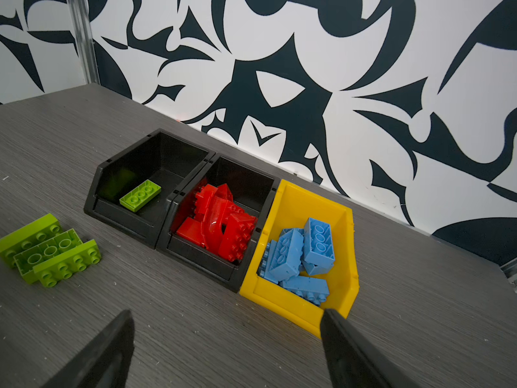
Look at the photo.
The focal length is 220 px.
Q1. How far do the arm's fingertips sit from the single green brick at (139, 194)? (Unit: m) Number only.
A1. 0.321

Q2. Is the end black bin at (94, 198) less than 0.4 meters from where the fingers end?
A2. Yes

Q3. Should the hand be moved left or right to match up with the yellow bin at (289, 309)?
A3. right

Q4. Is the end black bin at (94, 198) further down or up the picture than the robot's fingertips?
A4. Up

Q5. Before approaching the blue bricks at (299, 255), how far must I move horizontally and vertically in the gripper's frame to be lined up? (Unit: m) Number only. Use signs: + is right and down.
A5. (+0.080, +0.098)

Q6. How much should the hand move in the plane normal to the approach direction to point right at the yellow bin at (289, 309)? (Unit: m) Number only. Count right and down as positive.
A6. (+0.063, +0.136)

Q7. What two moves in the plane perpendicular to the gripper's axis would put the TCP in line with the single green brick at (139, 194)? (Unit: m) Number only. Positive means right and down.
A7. (-0.162, +0.076)

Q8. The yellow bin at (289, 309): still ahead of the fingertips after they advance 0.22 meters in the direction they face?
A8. No

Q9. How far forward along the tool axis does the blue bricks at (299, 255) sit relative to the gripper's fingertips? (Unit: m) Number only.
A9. 0.152

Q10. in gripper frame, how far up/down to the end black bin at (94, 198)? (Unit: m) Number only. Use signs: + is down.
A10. +0.054

